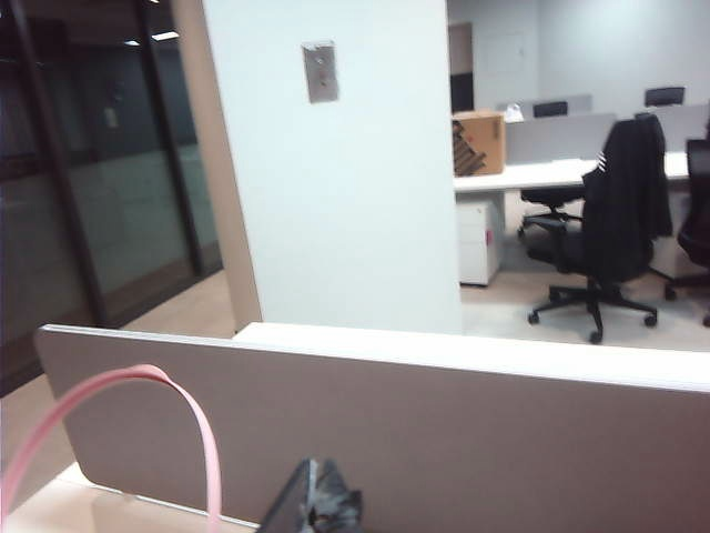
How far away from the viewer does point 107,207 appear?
360.0cm

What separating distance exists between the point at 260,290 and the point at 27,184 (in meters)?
2.010

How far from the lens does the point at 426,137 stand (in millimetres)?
2333

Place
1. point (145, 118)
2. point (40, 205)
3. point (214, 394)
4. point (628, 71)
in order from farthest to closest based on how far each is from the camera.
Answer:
point (628, 71) → point (145, 118) → point (40, 205) → point (214, 394)

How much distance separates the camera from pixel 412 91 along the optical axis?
2.244 metres

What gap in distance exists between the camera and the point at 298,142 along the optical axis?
2045 mm

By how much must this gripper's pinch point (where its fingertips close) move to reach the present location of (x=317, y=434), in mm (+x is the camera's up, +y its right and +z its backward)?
(-194, -51, -593)

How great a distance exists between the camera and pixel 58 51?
3320mm

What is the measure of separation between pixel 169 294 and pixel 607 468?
12.841 feet

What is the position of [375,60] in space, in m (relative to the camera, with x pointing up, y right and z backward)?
(0.856, 0.059, -2.120)

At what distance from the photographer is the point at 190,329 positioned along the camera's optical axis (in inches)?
132.54

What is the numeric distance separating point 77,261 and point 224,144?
1923 millimetres

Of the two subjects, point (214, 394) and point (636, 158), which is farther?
point (636, 158)

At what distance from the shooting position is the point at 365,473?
0.681 m

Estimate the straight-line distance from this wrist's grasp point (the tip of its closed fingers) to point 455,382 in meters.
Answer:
0.507

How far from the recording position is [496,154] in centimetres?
390.2

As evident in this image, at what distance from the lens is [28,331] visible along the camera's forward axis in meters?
3.115

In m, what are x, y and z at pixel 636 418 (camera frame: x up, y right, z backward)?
(-0.156, 0.279, -0.516)

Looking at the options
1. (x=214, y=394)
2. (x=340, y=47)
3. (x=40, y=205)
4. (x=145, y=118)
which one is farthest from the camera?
(x=145, y=118)

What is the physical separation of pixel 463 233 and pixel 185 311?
207.1cm

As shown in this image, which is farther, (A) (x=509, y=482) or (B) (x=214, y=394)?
(B) (x=214, y=394)

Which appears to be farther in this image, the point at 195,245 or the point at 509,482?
the point at 195,245

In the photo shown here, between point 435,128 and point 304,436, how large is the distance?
1.913 meters

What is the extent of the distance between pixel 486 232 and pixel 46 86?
10.014 ft

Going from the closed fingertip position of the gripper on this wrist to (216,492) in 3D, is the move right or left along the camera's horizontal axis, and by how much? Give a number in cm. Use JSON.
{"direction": "left", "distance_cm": 9.7}

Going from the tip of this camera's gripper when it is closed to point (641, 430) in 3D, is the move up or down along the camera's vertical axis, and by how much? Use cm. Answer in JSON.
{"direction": "down", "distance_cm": 13.2}

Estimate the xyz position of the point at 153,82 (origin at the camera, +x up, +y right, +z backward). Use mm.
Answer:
(1426, -1628, -3974)
